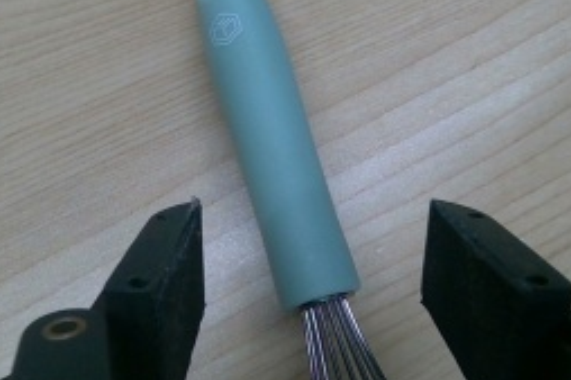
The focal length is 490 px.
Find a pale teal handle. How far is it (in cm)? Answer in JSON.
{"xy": [246, 57], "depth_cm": 14.2}
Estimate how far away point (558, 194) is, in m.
0.154
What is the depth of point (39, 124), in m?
0.166
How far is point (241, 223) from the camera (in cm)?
15.6
